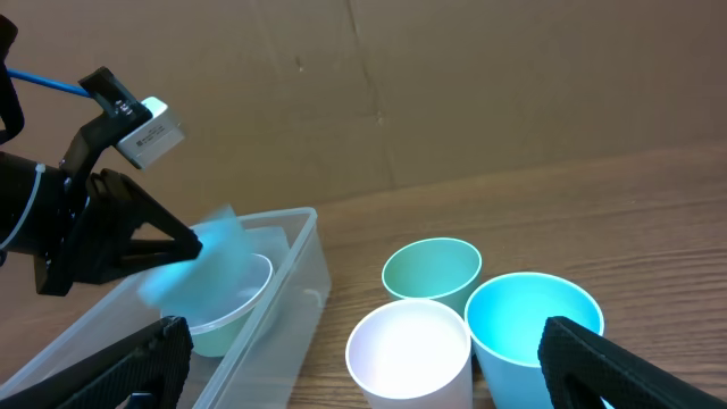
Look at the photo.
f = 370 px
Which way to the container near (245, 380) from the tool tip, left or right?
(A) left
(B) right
A
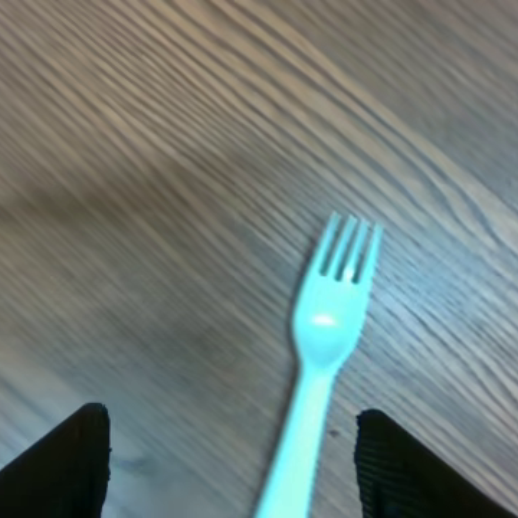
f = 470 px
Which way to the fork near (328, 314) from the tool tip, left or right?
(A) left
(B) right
B
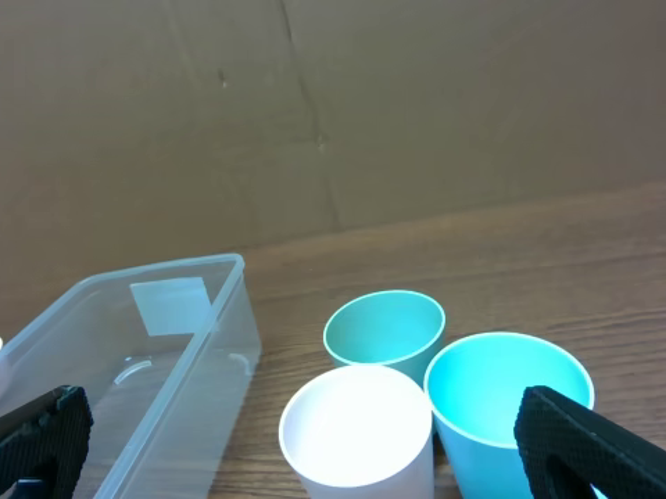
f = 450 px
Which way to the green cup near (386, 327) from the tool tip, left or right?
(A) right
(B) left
A
